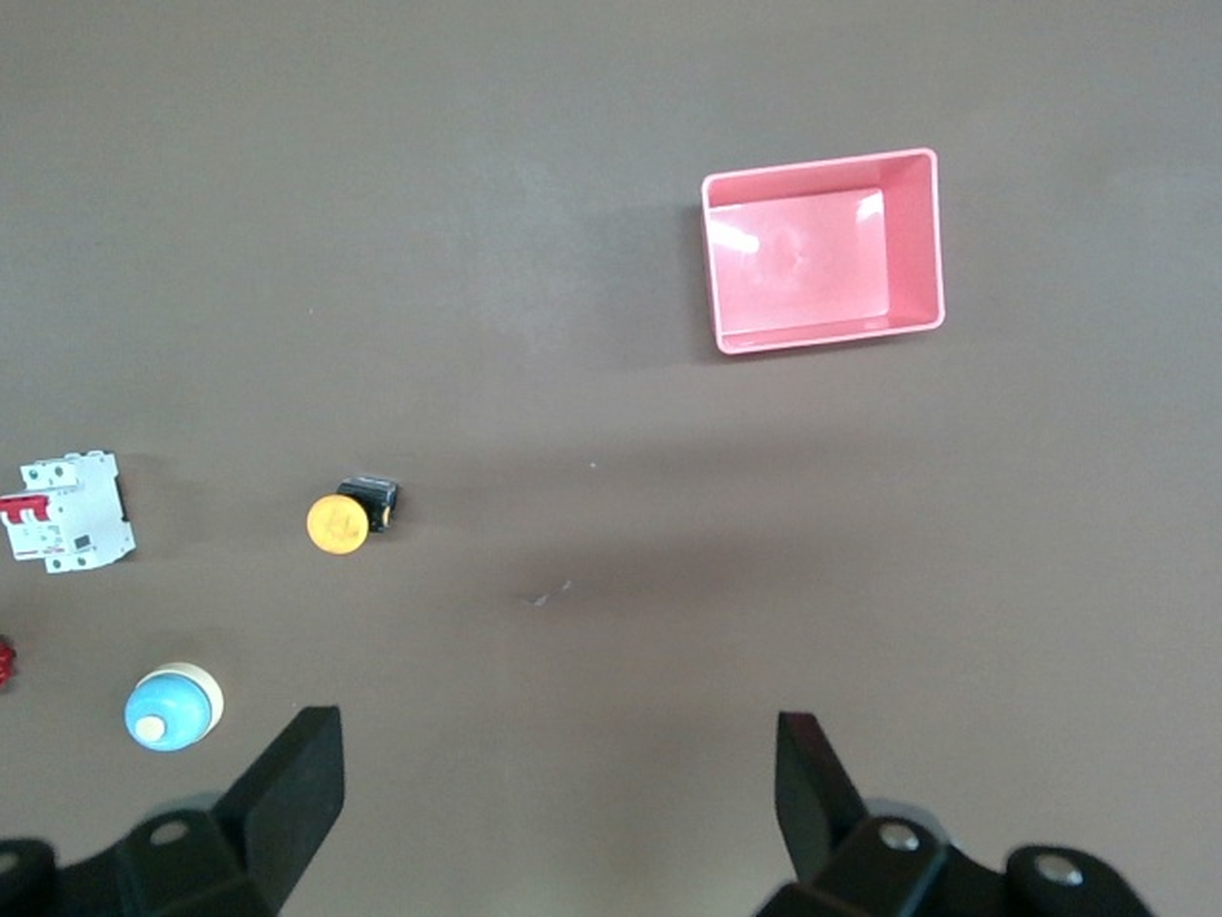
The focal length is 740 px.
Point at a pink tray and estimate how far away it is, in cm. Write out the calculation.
Location: (825, 253)
Edges: (708, 266), (937, 238)
Span in the image = √((937 - 708)² + (266 - 238)²) = 231 px
Actual span ≈ 15.0 cm
Depth = focal length · actual span / span in the image = 740 · 15.0 / 231 = 48.1 cm
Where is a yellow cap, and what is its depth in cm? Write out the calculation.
Location: (337, 524)
Edges: (308, 524), (369, 524)
Span in the image = 369 - 308 = 61 px
Actual span ≈ 4.1 cm
Depth = focal length · actual span / span in the image = 740 · 4.1 / 61 = 49.7 cm
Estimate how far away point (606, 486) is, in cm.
54.9
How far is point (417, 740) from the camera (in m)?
0.58
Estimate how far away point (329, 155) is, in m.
0.51
